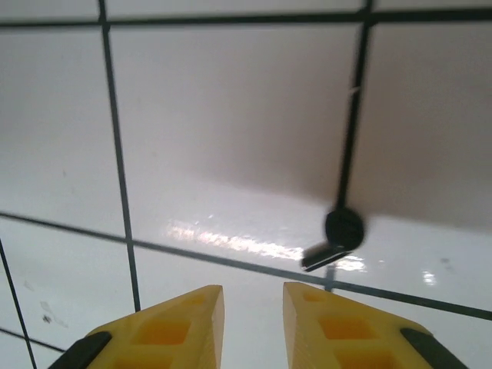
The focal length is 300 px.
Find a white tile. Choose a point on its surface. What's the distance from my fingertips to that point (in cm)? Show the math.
Where the fingertips would meet: pixel (252, 299), depth ≈ 9.3 cm
White tile: pixel (57, 159), depth ≈ 15.2 cm
Ahead = object depth − fingertip depth = 15.2 − 9.3 = 5.9 cm
Right of the fingertips ≈ -9.7 cm
Down from the fingertips ≈ -4.9 cm
Distance = √(ahead² + right² + down²) = √(5.9² + (-9.7)² + (-4.9)²) = 12.4 cm
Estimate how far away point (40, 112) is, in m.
0.15
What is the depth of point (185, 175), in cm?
13.3
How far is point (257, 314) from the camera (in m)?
0.15
